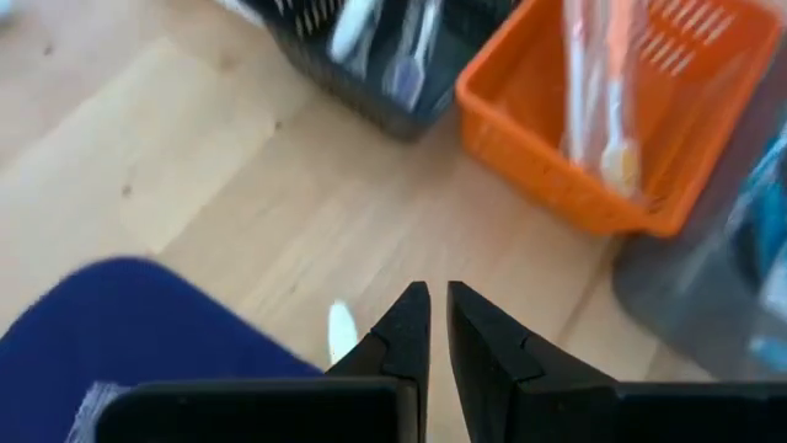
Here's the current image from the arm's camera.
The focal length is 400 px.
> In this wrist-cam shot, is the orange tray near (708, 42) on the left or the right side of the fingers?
Right
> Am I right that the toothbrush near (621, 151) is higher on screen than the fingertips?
Yes
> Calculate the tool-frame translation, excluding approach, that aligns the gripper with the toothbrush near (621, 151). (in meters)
Right: 0.103m, up: 0.022m
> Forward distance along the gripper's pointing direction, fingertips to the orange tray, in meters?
Approximately 0.150m
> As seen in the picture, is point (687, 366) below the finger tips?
Yes
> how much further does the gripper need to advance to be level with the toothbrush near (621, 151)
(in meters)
Approximately 0.105m
